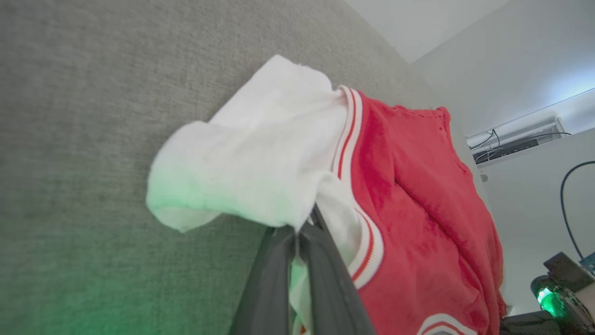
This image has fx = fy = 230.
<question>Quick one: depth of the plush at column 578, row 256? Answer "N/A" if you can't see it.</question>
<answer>N/A</answer>
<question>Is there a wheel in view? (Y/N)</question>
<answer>N.</answer>
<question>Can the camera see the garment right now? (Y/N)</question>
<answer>Y.</answer>
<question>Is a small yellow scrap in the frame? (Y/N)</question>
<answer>N.</answer>
